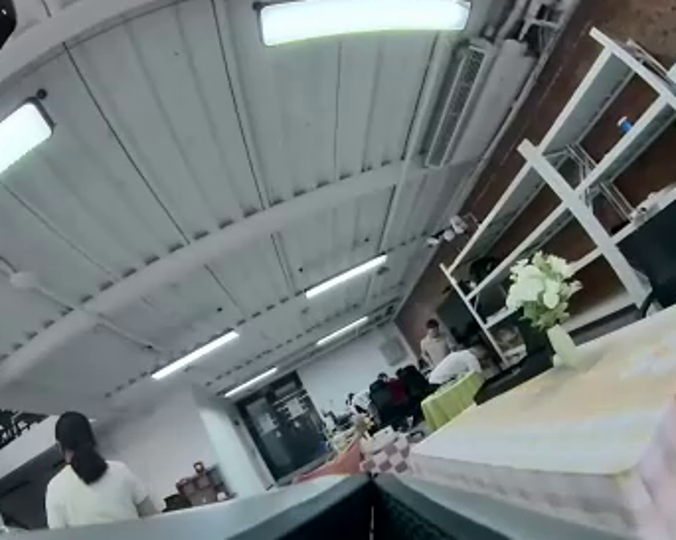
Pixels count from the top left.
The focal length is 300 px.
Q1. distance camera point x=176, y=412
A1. 15.5 ft

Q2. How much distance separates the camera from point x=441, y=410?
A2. 7.3 ft

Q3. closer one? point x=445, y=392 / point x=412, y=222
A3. Point x=445, y=392

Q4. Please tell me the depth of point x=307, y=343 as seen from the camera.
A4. 17.9 ft

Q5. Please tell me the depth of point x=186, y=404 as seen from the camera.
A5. 15.8 ft

